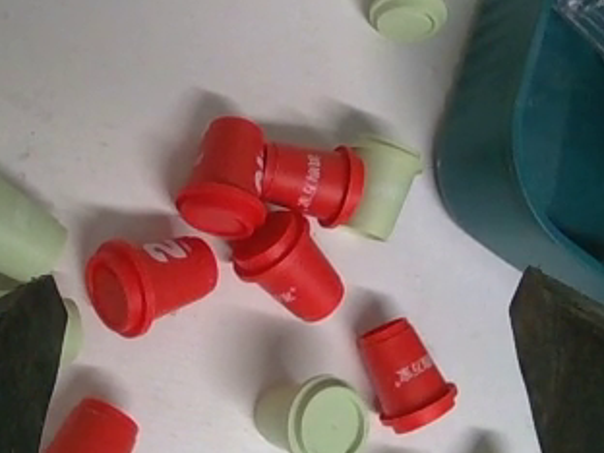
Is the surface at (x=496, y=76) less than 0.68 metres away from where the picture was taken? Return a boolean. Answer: true
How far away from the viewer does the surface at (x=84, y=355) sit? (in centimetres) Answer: 28.5 centimetres
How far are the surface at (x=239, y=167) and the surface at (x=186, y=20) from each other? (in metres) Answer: 0.074 metres
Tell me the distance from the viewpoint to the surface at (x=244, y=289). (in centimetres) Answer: 32.4 centimetres
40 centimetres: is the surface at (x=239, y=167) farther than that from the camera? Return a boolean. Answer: false
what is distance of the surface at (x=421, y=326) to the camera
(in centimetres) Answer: 37.3 centimetres
